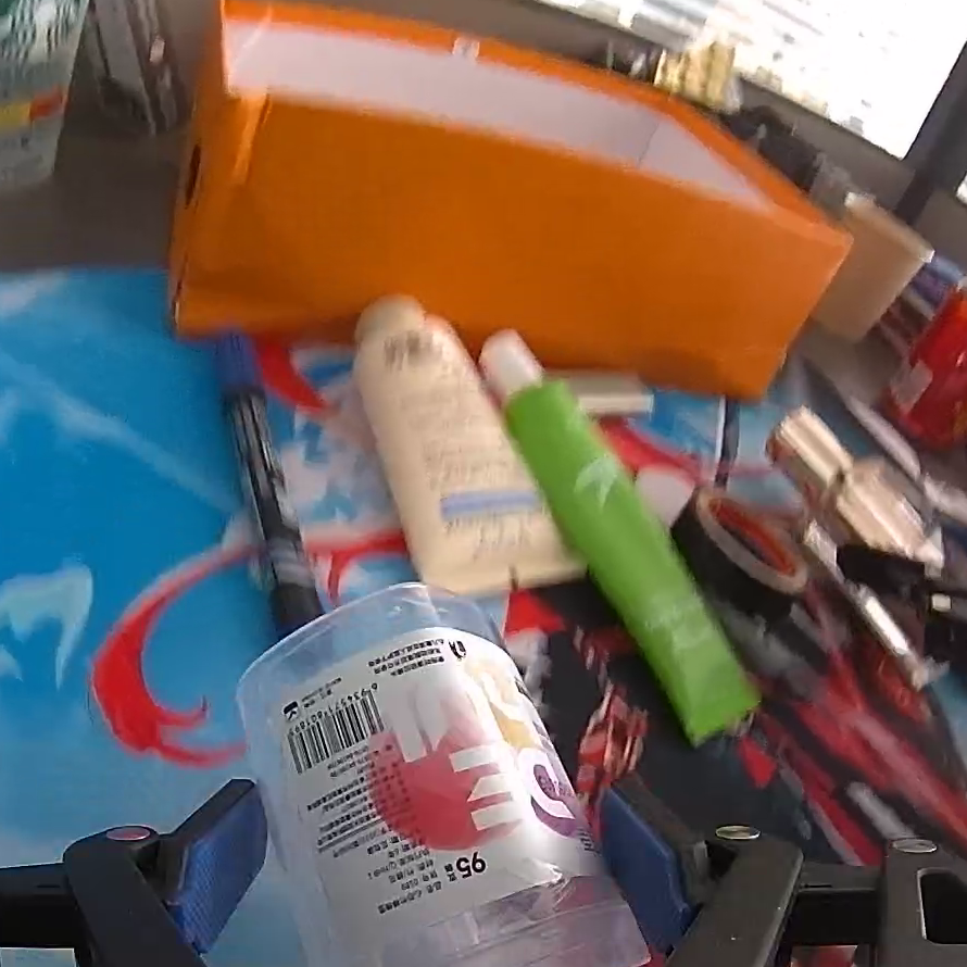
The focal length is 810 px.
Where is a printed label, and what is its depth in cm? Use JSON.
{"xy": [427, 782], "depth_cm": 12.2}
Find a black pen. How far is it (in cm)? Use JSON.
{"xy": [264, 489], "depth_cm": 24.0}
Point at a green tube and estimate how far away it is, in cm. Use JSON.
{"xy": [597, 503], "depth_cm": 26.0}
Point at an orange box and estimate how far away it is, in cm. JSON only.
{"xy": [361, 160], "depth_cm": 24.8}
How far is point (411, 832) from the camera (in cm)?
11.9
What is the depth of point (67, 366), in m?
0.264
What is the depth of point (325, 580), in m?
0.235
